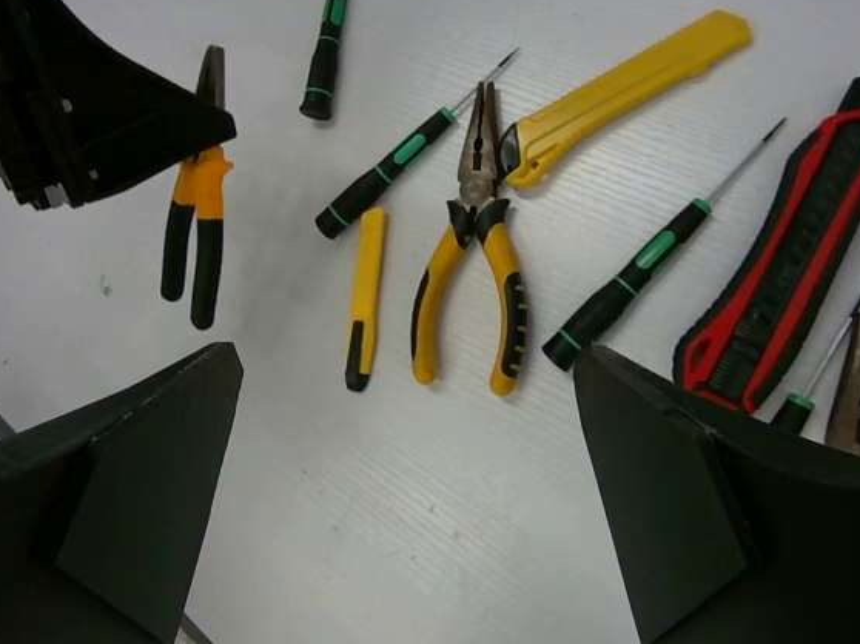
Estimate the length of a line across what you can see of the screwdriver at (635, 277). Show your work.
Real size ≈ 12.7 cm
Endpoints: (552, 361), (756, 157)
Size in the image = √((756 - 552)² + (361 - 157)²) = 288 px
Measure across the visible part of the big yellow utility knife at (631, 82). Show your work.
Real size ≈ 12.3 cm
Endpoints: (504, 167), (734, 15)
Size in the image = √((734 - 504)² + (167 - 15)²) = 276 px
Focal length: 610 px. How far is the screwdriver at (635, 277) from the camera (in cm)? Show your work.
Depth = focal length × real size / size in the image = 610 × 12.7 / 288 = 26.9 cm
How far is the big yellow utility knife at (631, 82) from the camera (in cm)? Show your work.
Depth = focal length × real size / size in the image = 610 × 12.3 / 276 = 27.2 cm
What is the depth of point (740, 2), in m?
0.278
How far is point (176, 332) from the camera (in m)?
0.403
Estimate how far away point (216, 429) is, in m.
0.133
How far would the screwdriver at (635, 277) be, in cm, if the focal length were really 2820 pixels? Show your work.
Depth = focal length × real size / size in the image = 2820 × 12.7 / 288 = 124.4 cm
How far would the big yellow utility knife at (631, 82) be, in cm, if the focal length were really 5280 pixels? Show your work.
Depth = focal length × real size / size in the image = 5280 × 12.3 / 276 = 235.3 cm
